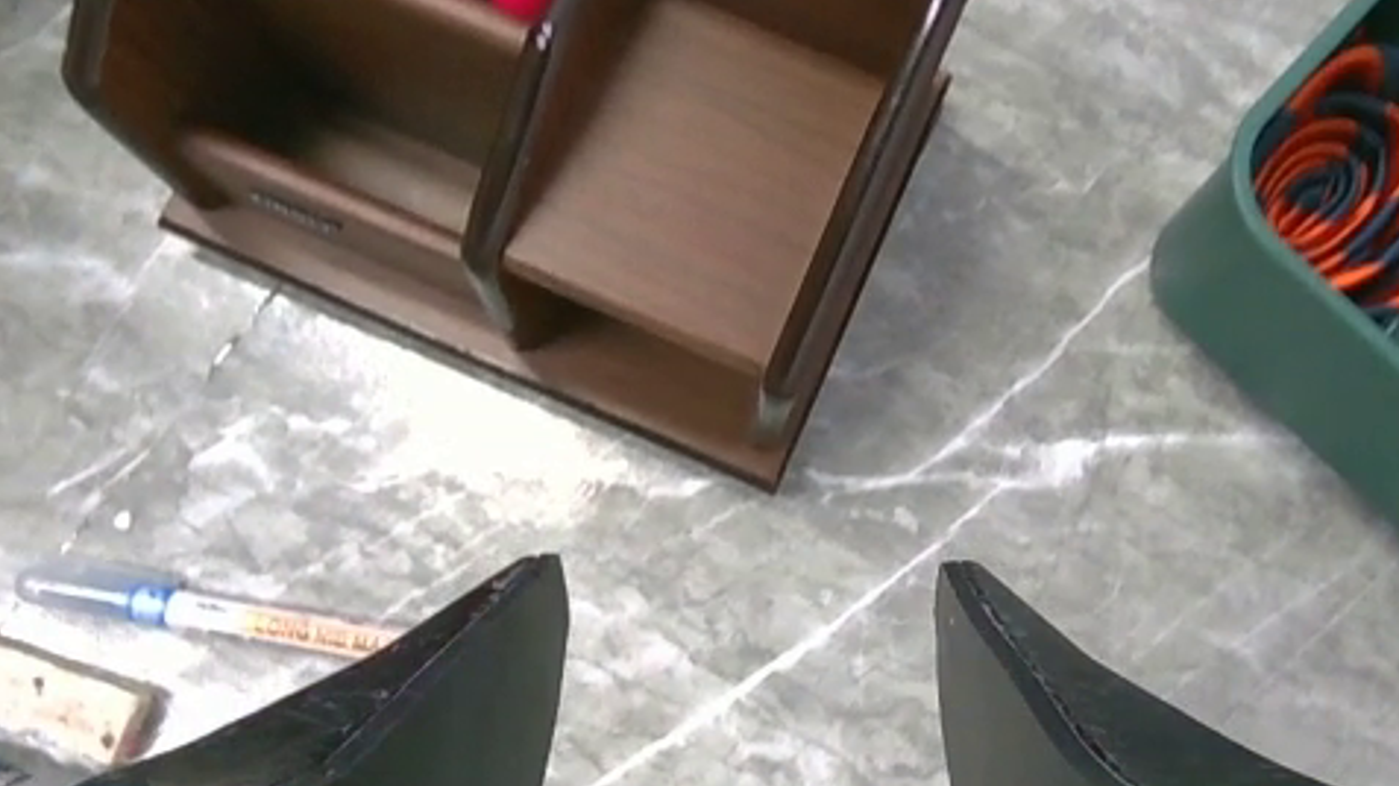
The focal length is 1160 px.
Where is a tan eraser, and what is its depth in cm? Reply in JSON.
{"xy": [21, 696], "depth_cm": 31.3}
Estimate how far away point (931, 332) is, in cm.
36.5
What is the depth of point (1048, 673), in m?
0.102
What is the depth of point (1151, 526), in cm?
36.0
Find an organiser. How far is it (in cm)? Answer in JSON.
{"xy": [623, 197], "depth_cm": 27.3}
